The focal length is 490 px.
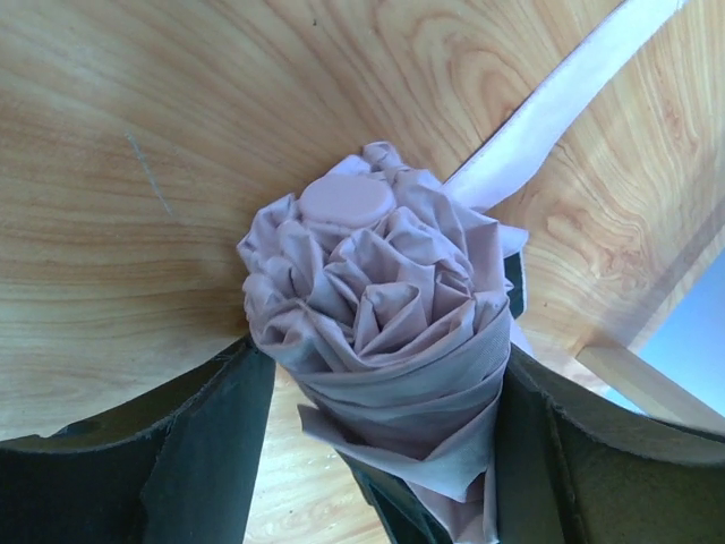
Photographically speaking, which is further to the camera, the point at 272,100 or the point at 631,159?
the point at 631,159

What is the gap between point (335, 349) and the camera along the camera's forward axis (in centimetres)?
10.6

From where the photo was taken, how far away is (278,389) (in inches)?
6.80

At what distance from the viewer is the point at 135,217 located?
104 mm

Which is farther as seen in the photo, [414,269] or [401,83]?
[401,83]

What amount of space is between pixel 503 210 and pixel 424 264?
10.6 cm

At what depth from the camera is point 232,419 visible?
4.12 inches

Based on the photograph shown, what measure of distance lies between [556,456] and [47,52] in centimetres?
10.6

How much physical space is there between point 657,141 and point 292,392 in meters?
0.24

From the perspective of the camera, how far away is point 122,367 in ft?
0.41

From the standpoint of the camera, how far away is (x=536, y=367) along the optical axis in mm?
109

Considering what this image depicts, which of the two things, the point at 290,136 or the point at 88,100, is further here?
the point at 290,136

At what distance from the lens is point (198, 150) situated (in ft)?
0.34

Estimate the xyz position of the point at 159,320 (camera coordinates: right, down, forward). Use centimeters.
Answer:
(-5.1, 1.2, 12.3)

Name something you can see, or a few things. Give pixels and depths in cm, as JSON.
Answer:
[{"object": "umbrella", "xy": [386, 295], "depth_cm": 10.5}]

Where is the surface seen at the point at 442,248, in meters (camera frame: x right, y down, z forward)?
(0.018, -0.005, 0.111)

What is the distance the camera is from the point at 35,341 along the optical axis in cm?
10.6

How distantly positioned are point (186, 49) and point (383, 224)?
0.05 m
